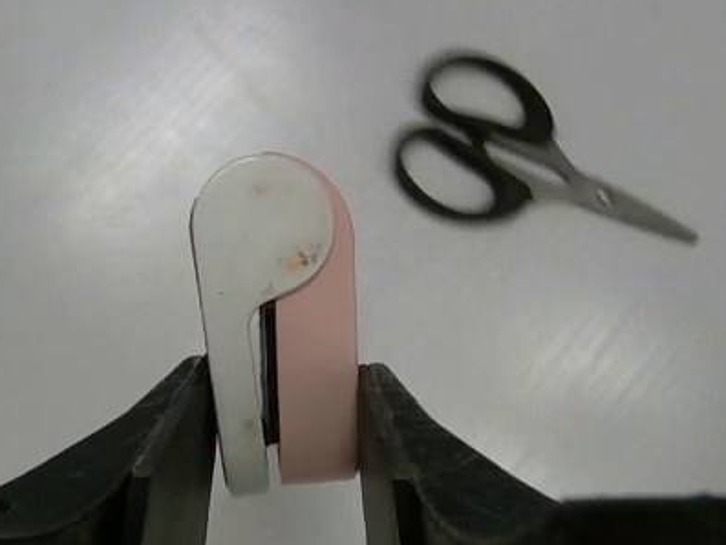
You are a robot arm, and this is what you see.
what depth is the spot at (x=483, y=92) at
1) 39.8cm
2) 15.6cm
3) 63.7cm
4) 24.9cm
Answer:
4)
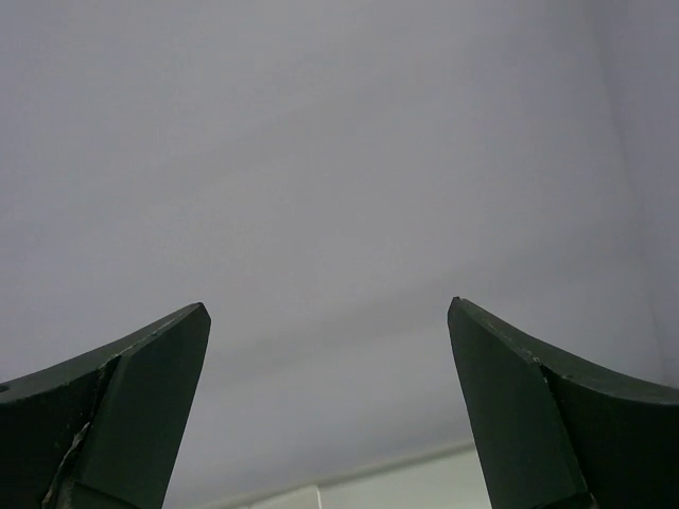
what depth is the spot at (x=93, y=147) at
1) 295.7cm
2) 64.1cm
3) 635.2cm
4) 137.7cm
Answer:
2)
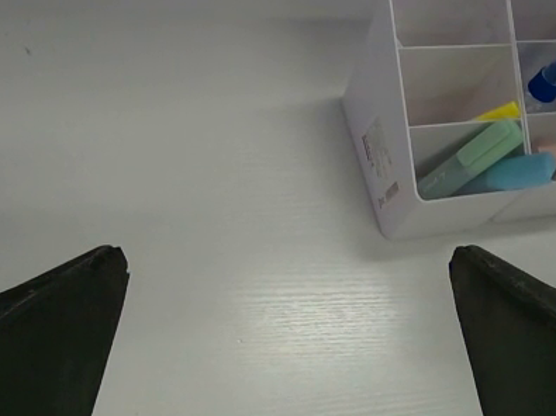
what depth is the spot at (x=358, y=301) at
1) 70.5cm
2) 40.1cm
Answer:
2)
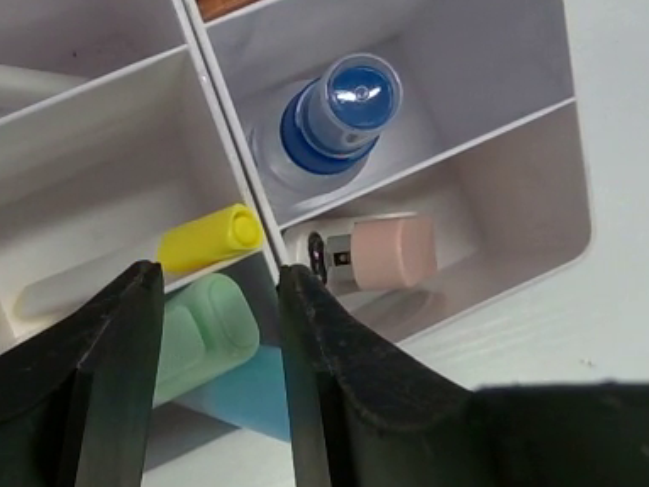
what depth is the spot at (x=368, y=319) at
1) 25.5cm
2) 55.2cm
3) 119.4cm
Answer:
1)
